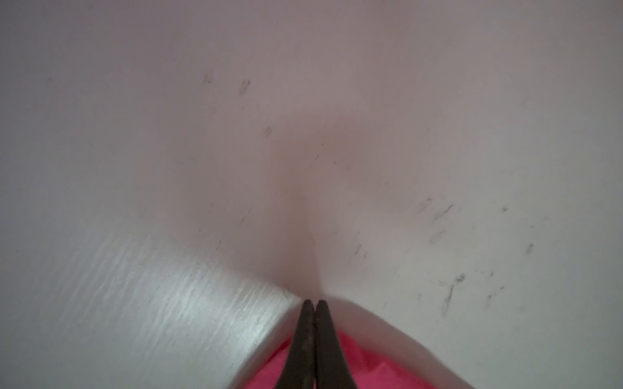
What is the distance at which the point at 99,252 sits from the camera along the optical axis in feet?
0.29

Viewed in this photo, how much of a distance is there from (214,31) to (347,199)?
82mm

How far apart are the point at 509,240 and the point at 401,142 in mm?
81

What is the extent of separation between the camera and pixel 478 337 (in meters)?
0.12

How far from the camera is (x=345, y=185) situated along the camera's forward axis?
99mm

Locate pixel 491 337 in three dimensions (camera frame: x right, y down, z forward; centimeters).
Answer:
(10.3, 7.9, 12.5)

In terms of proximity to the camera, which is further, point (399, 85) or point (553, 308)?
point (553, 308)

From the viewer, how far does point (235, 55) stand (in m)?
0.09

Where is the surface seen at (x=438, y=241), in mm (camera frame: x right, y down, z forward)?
(64, 24, 110)

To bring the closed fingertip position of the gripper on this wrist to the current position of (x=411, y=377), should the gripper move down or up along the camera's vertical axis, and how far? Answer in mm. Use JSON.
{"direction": "down", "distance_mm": 44}

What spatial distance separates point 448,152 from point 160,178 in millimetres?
127

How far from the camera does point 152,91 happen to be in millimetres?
82

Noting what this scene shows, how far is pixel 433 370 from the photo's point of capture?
0.12 m

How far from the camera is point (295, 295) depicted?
103 mm

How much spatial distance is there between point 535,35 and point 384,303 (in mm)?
141

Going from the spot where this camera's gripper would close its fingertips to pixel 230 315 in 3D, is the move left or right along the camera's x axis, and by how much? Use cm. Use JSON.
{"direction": "left", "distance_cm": 3.7}

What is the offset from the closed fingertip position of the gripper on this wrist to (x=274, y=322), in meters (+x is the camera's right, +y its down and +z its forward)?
(-0.018, 0.008, 0.009)

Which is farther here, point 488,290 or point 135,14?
point 488,290

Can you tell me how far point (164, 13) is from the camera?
7.9 cm

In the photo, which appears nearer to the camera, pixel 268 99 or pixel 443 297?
pixel 268 99

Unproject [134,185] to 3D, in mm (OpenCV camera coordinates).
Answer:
(-70, -2, 86)

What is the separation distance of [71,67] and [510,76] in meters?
0.18

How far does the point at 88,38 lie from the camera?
0.08 m

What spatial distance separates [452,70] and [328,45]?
58 millimetres

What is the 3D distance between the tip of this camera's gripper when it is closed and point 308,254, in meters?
0.02

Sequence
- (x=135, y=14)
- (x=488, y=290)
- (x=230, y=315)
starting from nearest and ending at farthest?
1. (x=135, y=14)
2. (x=230, y=315)
3. (x=488, y=290)

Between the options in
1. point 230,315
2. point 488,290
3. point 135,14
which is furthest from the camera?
point 488,290
